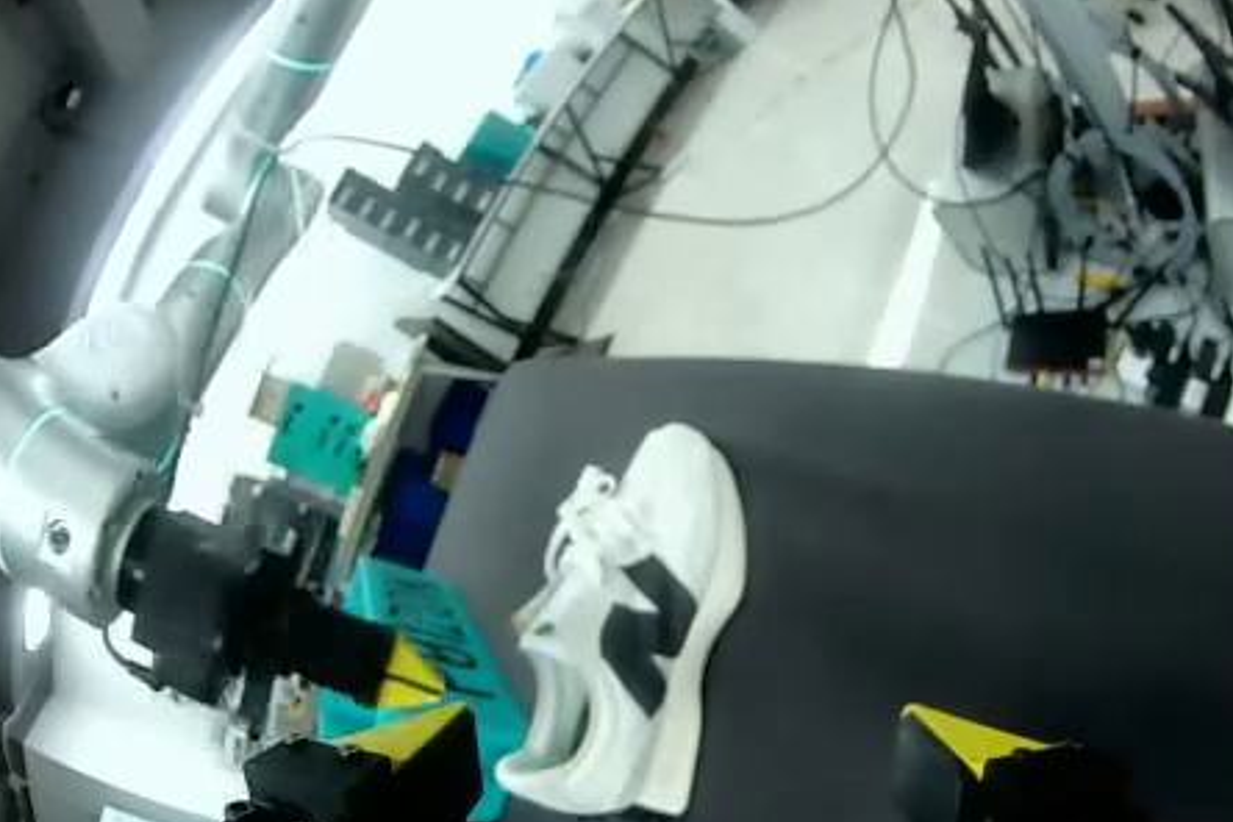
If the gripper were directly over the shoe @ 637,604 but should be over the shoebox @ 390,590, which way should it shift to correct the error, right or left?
left
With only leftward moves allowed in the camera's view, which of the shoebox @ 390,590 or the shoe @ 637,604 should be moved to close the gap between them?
the shoe
